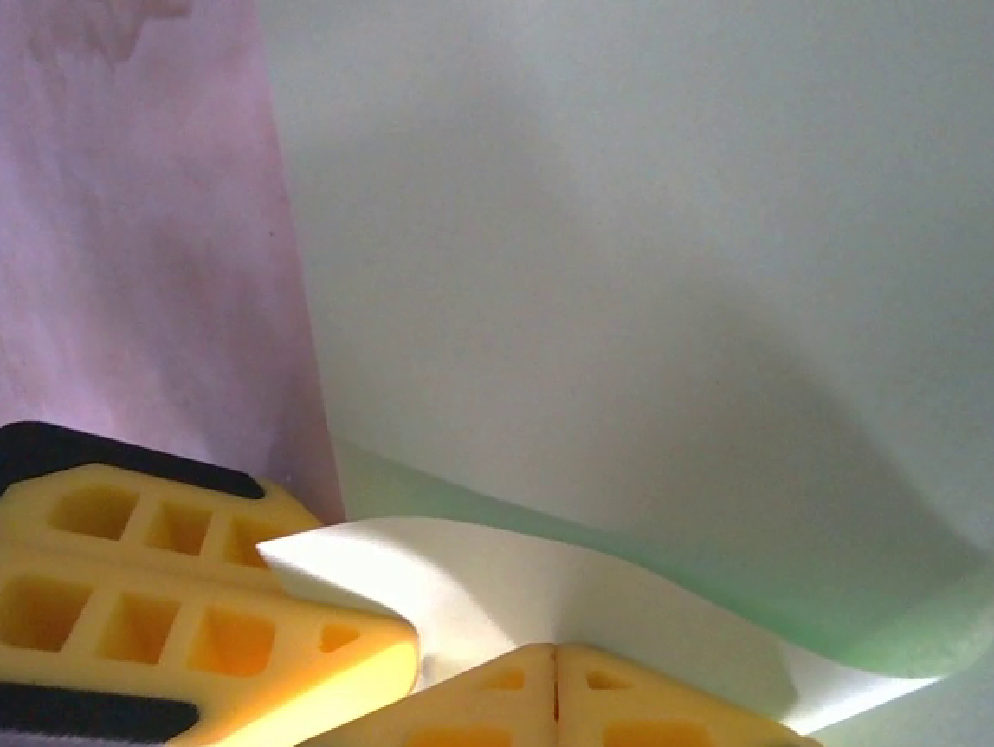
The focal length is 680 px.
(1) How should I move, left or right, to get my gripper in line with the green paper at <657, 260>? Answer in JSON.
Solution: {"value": "right"}
